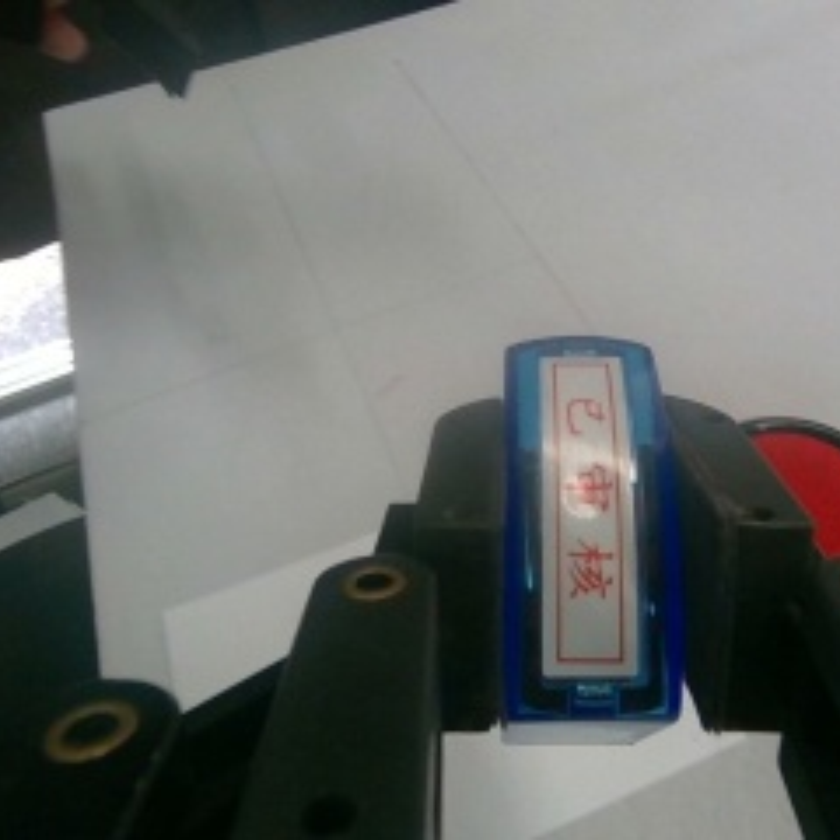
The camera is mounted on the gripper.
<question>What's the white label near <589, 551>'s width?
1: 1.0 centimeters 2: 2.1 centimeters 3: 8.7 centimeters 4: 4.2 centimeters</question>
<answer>1: 1.0 centimeters</answer>
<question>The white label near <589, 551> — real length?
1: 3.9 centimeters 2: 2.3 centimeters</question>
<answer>1: 3.9 centimeters</answer>
